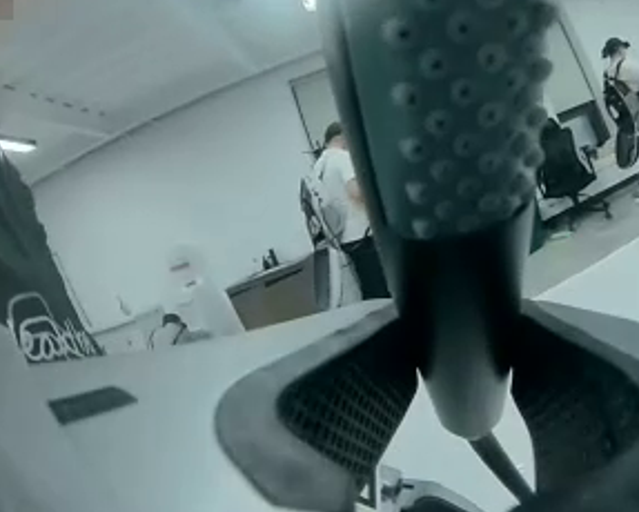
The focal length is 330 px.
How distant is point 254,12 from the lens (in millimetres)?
2412

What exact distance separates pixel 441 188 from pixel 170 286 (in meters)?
3.851

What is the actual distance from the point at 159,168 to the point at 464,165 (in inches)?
167.00

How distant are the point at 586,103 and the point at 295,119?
331.5 cm

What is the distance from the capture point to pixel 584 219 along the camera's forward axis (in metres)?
2.562

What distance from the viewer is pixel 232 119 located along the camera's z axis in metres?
3.553

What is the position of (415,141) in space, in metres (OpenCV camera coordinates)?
(0.016, -0.020, 0.056)

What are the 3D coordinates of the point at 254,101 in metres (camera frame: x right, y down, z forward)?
(-0.759, -1.539, 3.476)

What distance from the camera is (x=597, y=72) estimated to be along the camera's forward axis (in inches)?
95.47

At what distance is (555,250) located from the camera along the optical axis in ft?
7.843

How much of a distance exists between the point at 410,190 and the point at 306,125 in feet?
12.024

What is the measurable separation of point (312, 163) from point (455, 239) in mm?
3573

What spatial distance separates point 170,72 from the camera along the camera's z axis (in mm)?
3049

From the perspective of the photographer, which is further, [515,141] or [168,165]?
[168,165]

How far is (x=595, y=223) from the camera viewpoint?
7.645ft

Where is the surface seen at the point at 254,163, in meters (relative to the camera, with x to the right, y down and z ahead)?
(-0.694, -0.909, 3.611)

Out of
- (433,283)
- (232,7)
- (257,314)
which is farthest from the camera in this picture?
(257,314)

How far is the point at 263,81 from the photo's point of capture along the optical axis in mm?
3411

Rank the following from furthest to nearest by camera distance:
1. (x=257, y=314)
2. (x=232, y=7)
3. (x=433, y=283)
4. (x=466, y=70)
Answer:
(x=257, y=314) → (x=232, y=7) → (x=433, y=283) → (x=466, y=70)

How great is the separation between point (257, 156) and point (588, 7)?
4209 millimetres

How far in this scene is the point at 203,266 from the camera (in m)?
3.707

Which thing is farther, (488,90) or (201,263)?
(201,263)

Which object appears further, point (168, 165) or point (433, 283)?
point (168, 165)
